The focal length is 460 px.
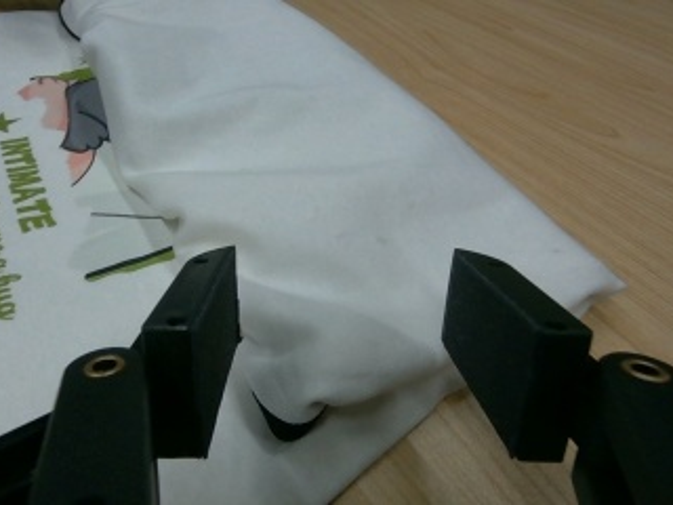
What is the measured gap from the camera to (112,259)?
14.9cm

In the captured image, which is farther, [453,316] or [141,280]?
[141,280]

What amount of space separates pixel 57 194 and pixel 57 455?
15.0cm

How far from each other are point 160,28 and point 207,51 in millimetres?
31

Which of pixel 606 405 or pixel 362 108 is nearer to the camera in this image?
pixel 606 405

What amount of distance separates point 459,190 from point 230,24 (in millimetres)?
142

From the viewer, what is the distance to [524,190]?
0.649 ft

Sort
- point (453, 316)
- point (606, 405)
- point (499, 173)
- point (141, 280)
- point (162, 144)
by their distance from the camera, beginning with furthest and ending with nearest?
point (499, 173) → point (162, 144) → point (141, 280) → point (453, 316) → point (606, 405)

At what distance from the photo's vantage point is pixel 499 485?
11.5cm

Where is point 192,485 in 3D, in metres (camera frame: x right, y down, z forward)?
(-0.034, 0.055, 0.106)

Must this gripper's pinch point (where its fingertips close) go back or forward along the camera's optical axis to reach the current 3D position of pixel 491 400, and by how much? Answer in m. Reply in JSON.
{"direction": "back", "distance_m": 0.029}

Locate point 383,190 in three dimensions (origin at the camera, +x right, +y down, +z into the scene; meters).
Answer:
(0.018, -0.023, 0.175)

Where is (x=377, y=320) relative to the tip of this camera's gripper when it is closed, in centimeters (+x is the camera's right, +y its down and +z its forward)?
(1.1, 1.1, 0.6)

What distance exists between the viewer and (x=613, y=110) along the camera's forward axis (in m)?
0.25

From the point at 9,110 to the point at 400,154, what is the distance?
0.606 ft

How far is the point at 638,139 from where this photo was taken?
0.23m

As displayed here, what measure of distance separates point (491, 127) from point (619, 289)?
0.10m

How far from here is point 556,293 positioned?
14.8cm

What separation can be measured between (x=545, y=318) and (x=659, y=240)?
14.3 cm

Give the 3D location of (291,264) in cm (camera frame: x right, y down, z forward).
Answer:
(-1.5, 0.4, 14.6)

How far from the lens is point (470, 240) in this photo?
0.17 metres

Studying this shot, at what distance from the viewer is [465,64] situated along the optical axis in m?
0.28

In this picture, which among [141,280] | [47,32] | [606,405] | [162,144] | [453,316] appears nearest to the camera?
[606,405]

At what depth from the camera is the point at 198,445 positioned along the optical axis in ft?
0.23

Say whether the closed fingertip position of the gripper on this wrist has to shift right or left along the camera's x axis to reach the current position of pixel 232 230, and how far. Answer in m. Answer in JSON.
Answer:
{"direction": "left", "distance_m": 0.035}

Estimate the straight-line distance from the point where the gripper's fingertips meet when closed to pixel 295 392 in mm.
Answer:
33
